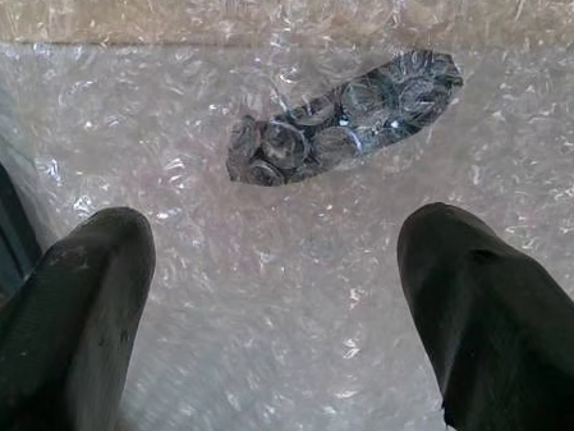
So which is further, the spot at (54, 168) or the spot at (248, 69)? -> The spot at (54, 168)
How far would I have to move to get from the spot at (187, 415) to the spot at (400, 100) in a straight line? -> 14.4 cm
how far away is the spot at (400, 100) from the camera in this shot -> 10.9 cm
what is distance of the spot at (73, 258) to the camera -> 7.5 cm
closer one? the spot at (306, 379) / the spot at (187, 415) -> The spot at (306, 379)
